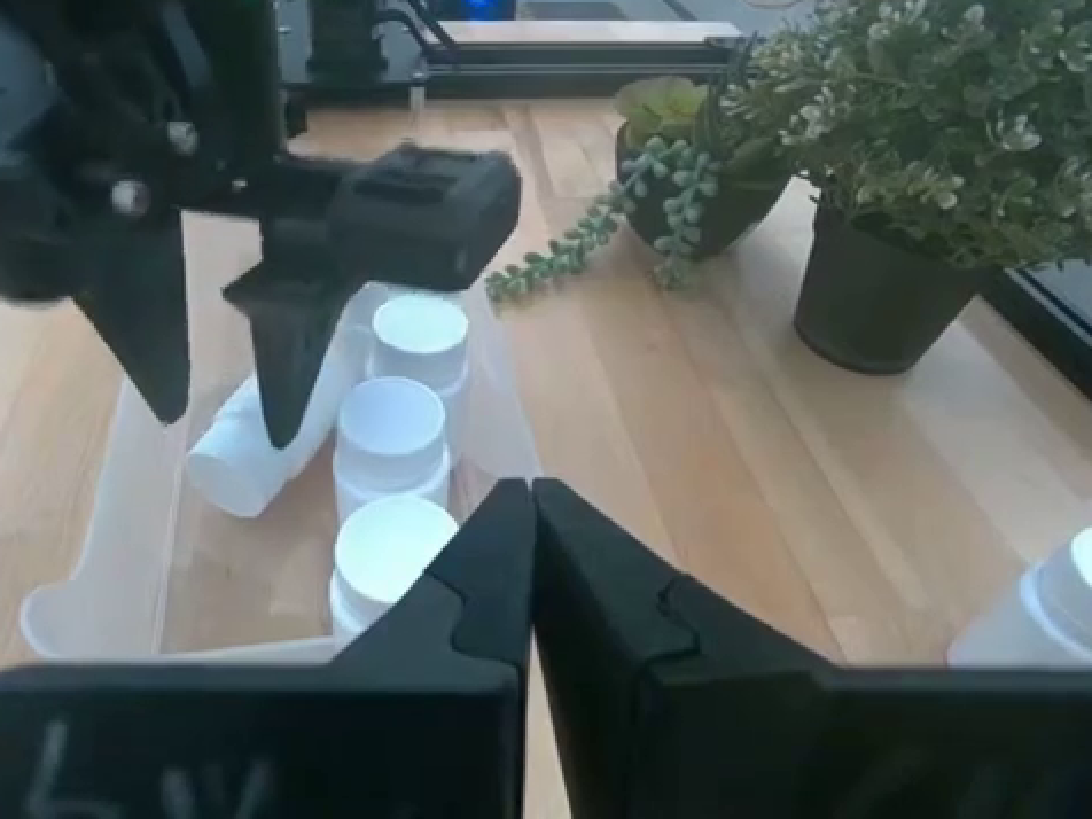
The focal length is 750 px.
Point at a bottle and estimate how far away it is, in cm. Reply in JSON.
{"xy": [393, 459], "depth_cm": 23.0}
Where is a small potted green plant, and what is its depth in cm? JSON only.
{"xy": [698, 186], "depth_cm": 39.1}
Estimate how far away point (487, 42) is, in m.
0.633
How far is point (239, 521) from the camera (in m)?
0.297
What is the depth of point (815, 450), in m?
0.339
